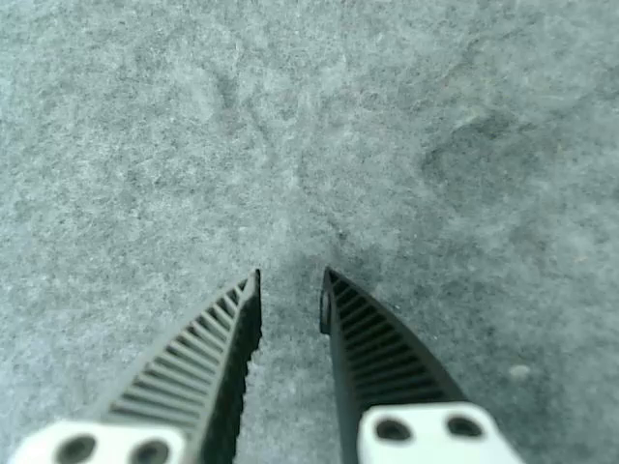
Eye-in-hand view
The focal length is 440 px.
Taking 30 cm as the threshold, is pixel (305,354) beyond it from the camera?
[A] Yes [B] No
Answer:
B
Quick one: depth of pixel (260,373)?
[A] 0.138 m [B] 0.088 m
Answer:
A
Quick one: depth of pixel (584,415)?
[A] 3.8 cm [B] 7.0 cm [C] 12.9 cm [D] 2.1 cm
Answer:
C
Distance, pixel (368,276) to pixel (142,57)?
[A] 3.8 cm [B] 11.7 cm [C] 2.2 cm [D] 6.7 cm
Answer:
B
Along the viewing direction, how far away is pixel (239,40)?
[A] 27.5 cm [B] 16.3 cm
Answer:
B
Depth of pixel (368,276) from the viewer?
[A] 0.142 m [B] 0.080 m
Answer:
A
